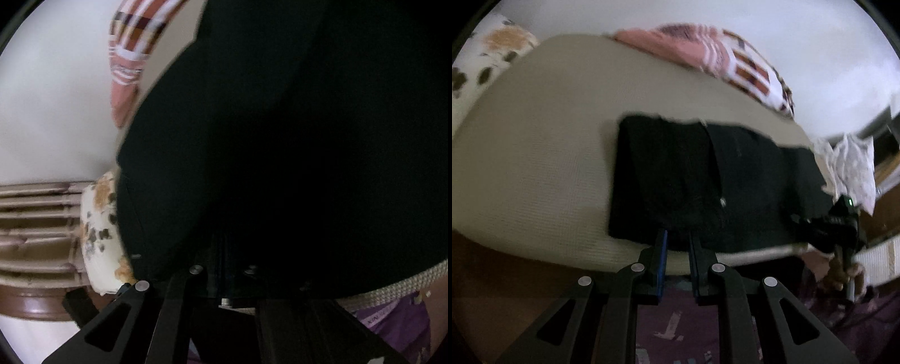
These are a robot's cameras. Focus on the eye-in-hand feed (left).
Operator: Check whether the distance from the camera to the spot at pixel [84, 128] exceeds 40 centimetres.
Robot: yep
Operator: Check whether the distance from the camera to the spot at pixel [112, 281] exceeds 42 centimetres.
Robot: yep
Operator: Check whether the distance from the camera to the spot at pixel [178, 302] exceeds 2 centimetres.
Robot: yep
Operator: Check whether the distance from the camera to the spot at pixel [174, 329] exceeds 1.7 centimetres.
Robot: yep
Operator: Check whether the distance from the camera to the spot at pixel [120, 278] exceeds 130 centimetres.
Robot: nope
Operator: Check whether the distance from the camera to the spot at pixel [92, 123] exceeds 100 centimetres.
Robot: nope
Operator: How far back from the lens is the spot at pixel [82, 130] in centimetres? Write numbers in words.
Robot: sixty-four centimetres
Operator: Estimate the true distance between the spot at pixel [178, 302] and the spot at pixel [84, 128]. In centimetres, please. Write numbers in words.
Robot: ninety-four centimetres
